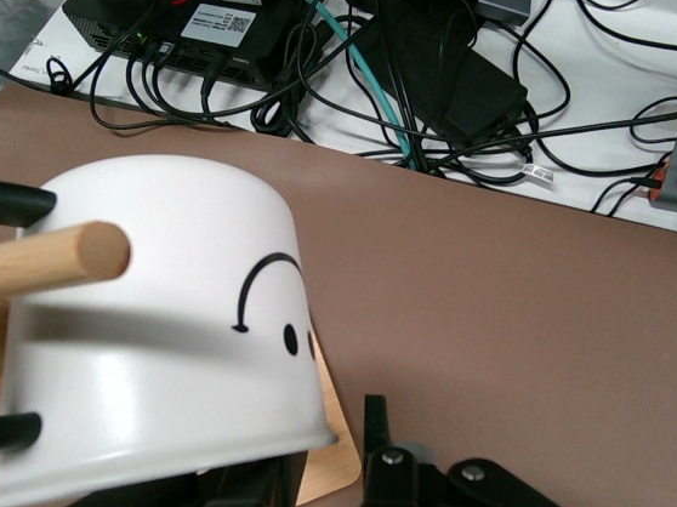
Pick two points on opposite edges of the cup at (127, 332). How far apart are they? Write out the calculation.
True size ≈ 7.7 cm
Edges: (95, 162), (155, 478)
Apparent size = √((155 − 95)² + (478 − 162)²) = 322 px
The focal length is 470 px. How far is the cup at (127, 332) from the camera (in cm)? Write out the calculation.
Depth = focal length × true size ÷ apparent size = 470 × 7.7 ÷ 322 = 11.2 cm
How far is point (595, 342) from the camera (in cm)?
38.4
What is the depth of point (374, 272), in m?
0.424
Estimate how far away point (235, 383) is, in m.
0.112
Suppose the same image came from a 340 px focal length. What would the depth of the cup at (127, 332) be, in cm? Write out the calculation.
Depth = focal length × true size ÷ apparent size = 340 × 7.7 ÷ 322 = 8.1 cm
